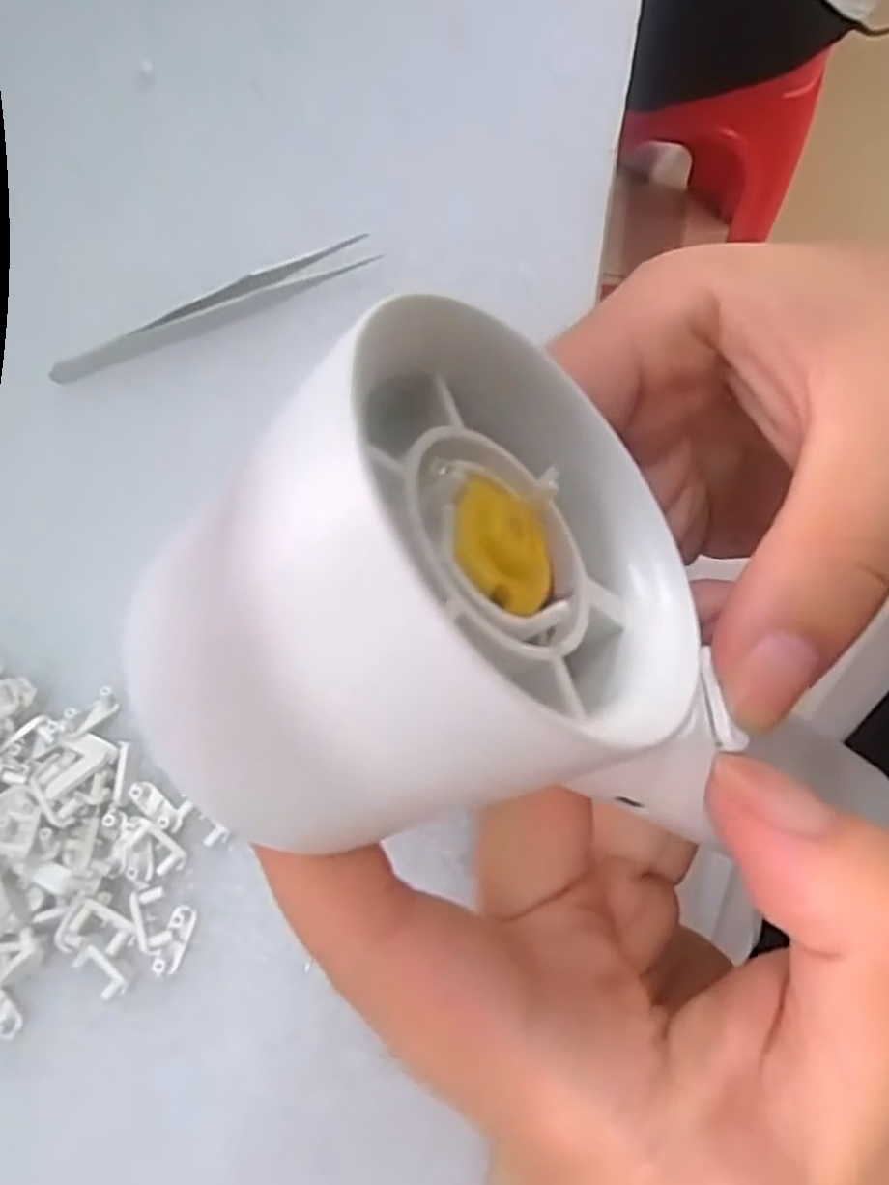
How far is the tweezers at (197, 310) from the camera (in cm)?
27.8
